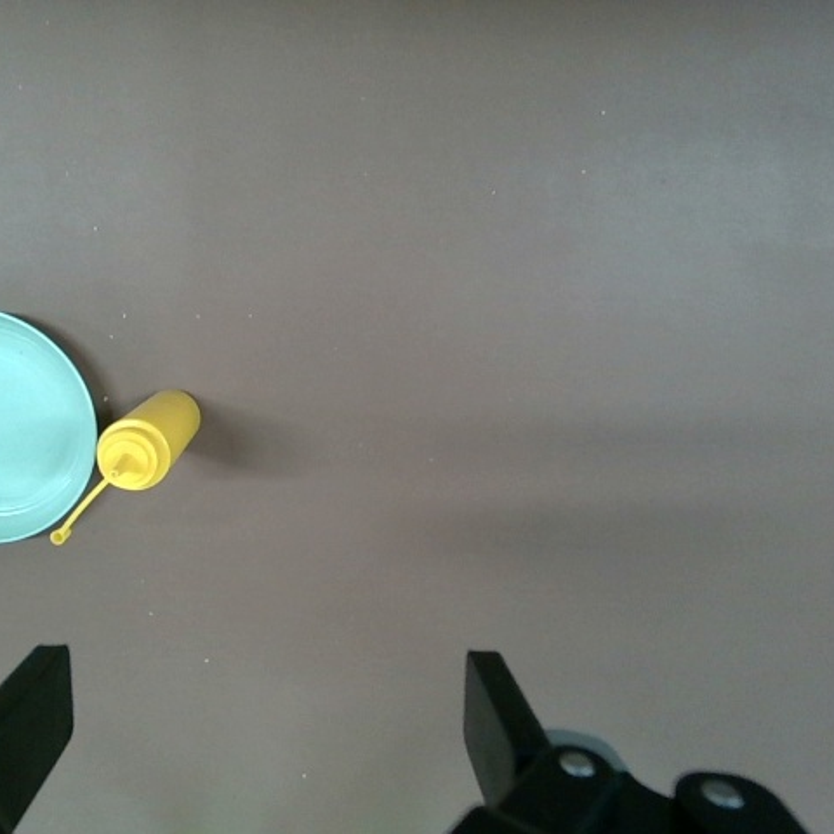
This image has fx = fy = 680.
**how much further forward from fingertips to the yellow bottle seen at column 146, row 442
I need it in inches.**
Projected onto the approach axis, the distance from the fingertips to the yellow bottle seen at column 146, row 442 comes to 10.5in.

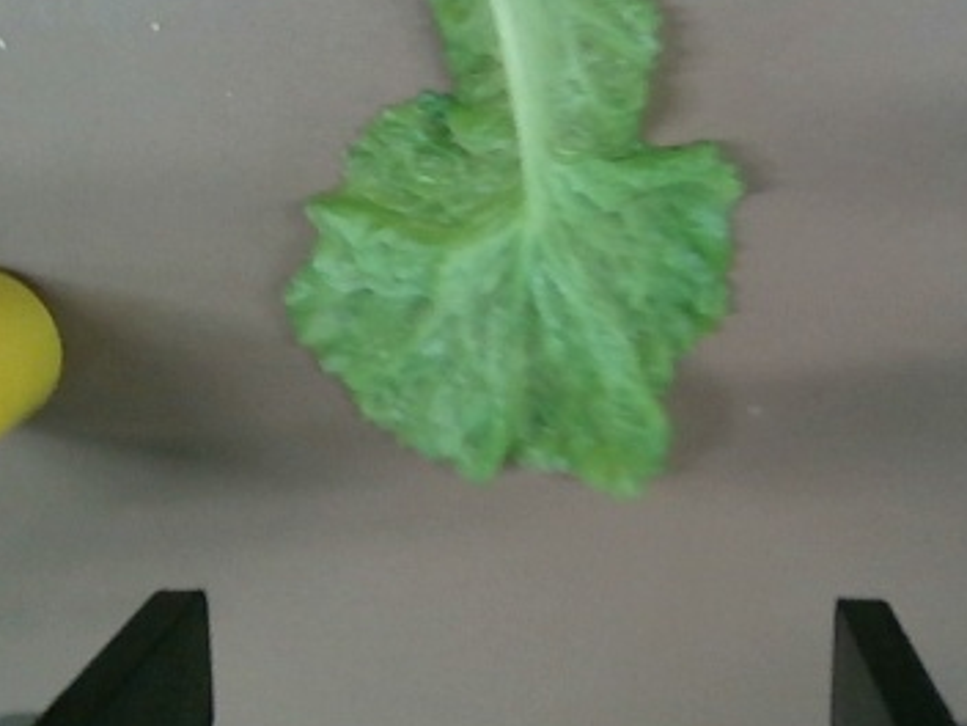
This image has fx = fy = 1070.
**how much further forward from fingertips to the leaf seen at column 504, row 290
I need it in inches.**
Projected onto the approach axis, the distance from the fingertips to the leaf seen at column 504, row 290 comes to 4.6in.

